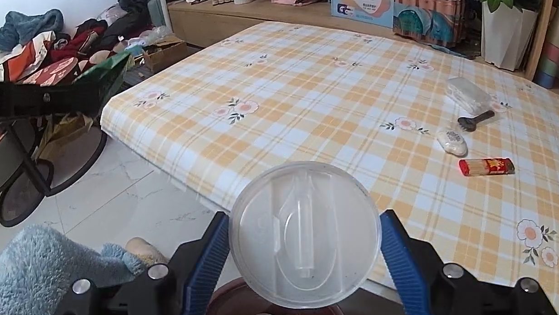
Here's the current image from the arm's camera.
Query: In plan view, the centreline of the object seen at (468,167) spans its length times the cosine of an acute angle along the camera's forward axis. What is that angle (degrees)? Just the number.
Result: 78
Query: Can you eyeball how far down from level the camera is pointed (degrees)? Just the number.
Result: 42
